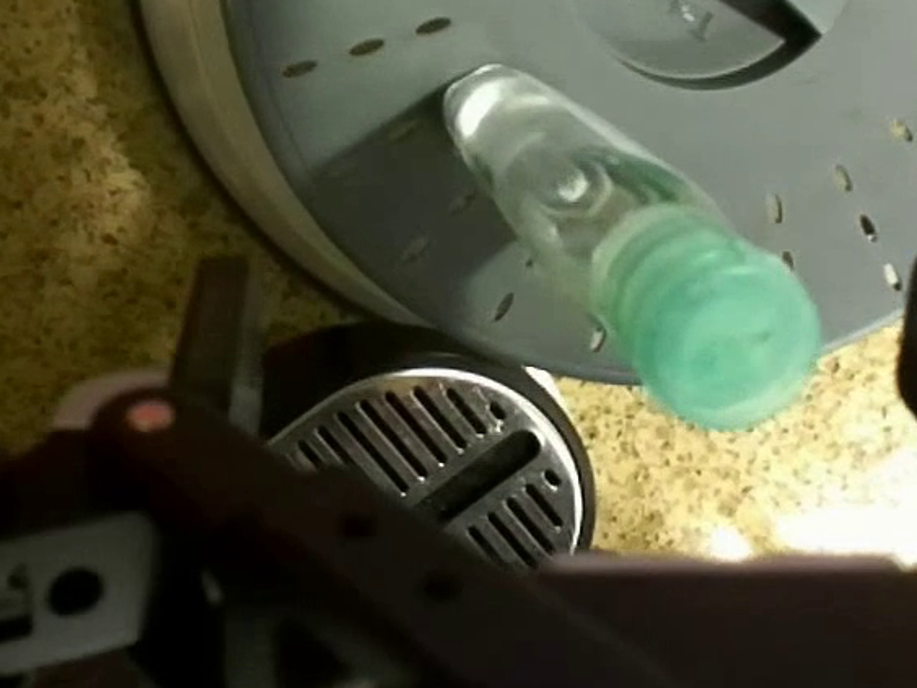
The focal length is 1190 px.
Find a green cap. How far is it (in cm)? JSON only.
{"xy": [709, 317], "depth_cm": 14.9}
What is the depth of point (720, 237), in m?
0.157
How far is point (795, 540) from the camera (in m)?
0.392
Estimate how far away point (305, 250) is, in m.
0.314
